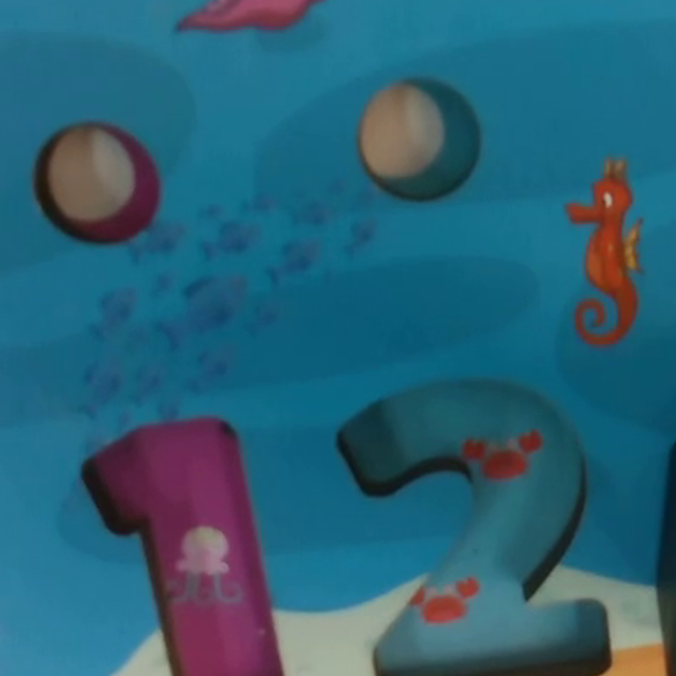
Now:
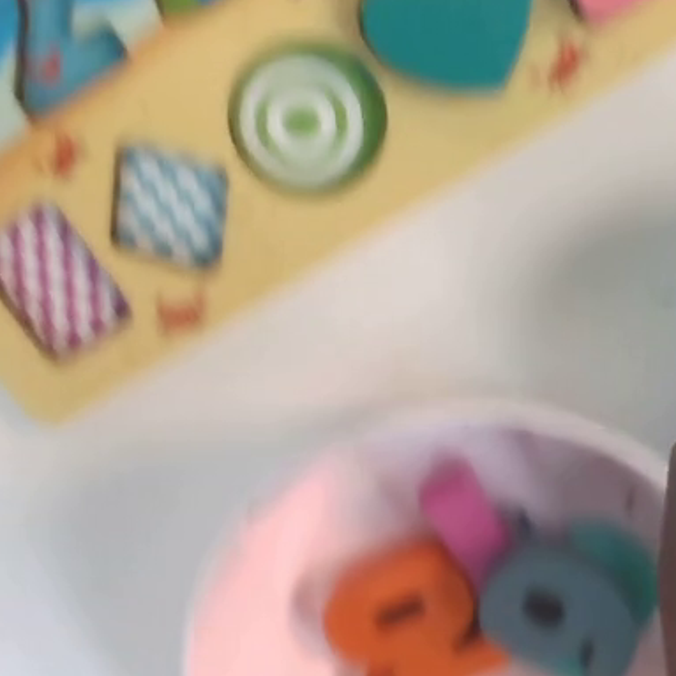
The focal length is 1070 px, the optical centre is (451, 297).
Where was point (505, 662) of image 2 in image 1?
out of view
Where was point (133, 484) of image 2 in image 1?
out of view
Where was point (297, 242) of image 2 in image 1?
out of view
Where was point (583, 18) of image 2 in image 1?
out of view
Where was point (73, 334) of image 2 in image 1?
out of view
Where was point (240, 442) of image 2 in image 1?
out of view
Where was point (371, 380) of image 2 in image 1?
out of view
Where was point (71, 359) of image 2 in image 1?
out of view
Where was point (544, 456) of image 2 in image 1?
out of view
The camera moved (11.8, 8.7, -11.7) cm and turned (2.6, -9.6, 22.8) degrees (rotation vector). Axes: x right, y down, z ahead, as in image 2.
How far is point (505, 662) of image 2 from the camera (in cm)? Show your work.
In image 1: out of view, so can't triangulate
Estimated depth ≈ 25.2 cm
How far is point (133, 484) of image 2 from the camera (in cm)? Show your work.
In image 1: out of view, so can't triangulate
Estimated depth ≈ 26.3 cm
